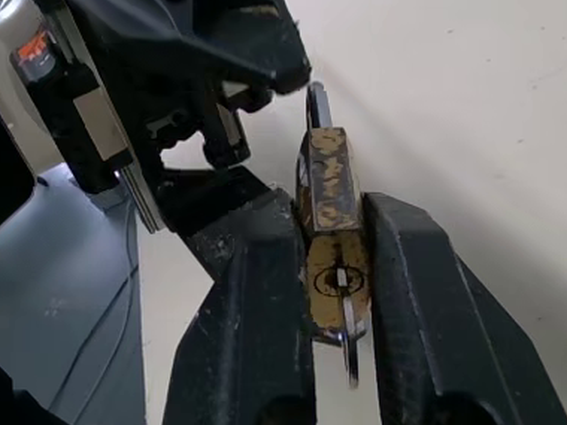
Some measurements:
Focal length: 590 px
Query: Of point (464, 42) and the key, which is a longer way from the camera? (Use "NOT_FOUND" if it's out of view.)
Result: Point (464, 42).
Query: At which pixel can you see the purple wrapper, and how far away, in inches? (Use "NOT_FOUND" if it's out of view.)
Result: NOT_FOUND
